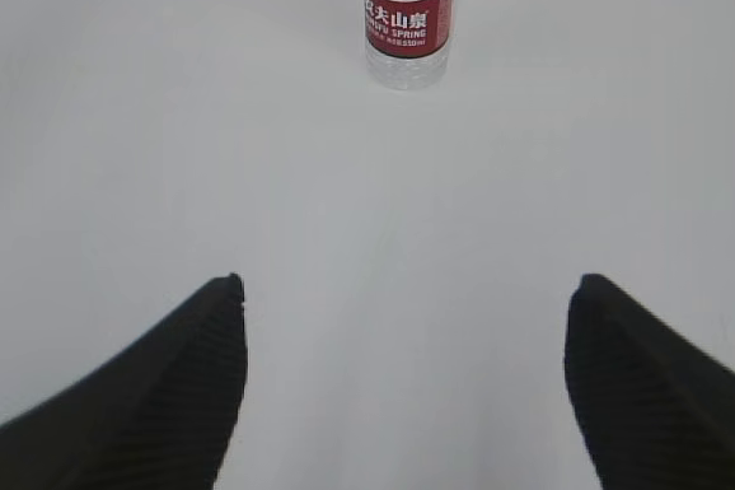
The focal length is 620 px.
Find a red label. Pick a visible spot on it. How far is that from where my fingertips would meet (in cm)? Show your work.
Where the fingertips would meet: pixel (403, 297), depth: about 12.1 cm
Red label: pixel (405, 29), depth: about 42.8 cm
Ahead = object depth - fingertip depth = 42.8 - 12.1 = 30.7 cm
Right of the fingertips: about -0.2 cm
Down from the fingertips: about -11.9 cm
Total distance = sqrt(ahead^2 + right^2 + down^2) = sqrt(30.7^2 + (-0.2)^2 + (-11.9)^2) = 32.9 cm
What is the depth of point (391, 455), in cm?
31.8
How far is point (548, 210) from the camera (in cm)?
41.2
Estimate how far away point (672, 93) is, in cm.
48.3
